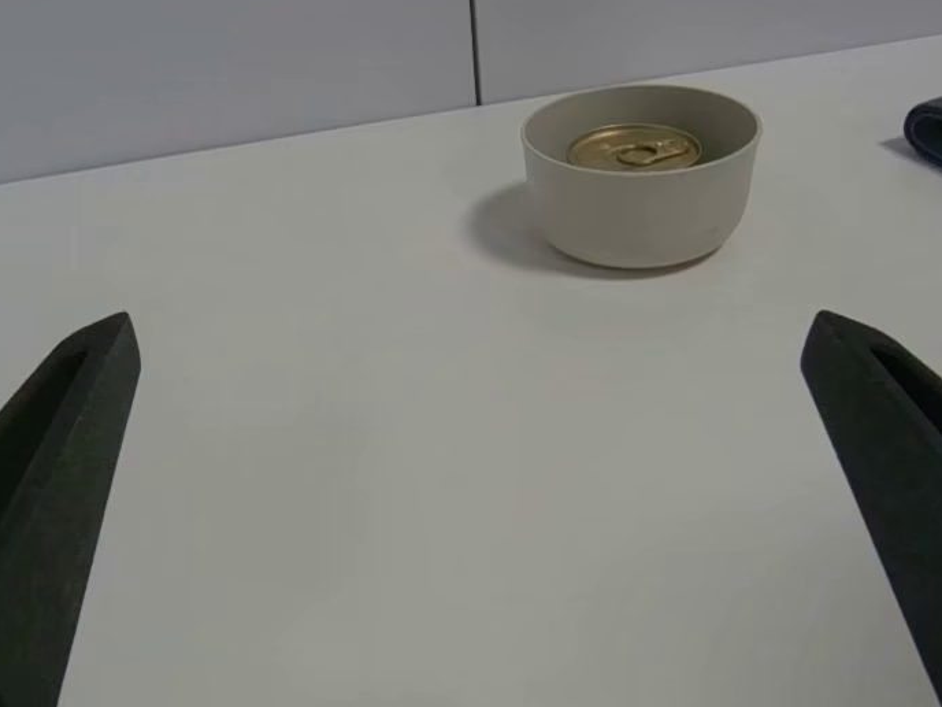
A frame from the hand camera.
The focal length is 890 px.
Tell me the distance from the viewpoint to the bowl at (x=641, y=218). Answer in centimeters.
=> 40 cm
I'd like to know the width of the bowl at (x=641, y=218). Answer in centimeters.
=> 10 cm
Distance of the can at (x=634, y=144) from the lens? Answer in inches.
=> 18 in
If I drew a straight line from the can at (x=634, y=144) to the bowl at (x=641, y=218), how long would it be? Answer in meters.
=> 0.08 m
